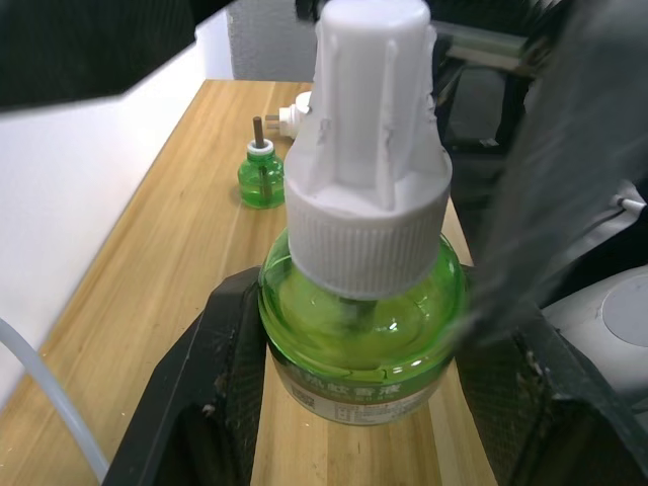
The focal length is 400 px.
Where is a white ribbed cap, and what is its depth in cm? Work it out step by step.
Location: (368, 169)
Edge pixels: (291, 149), (442, 149)
Size in pixels = 442 - 291 = 151 px
Actual size ≈ 2.3 cm
Distance from the camera = focal length * actual size / size in pixels = 400 * 2.3 / 151 = 6.1 cm
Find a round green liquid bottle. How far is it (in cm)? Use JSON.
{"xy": [360, 361], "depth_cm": 6.8}
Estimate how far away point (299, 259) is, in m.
0.067
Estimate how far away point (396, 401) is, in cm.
7.2
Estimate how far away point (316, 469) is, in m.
0.199
